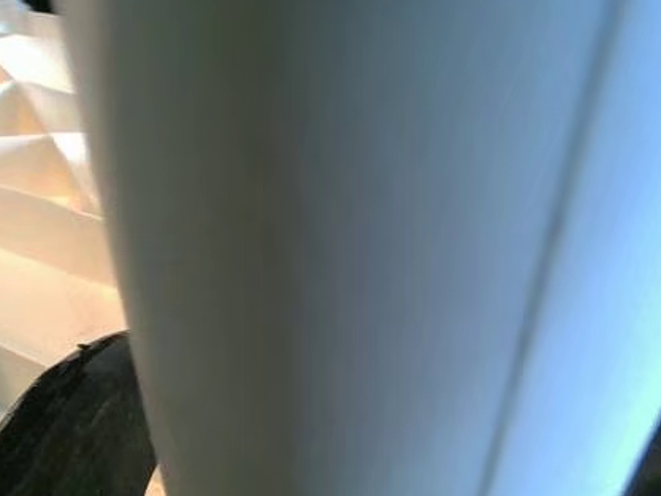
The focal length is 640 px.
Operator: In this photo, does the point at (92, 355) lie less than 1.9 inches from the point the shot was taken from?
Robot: No.
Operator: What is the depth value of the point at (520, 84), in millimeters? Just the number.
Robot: 44
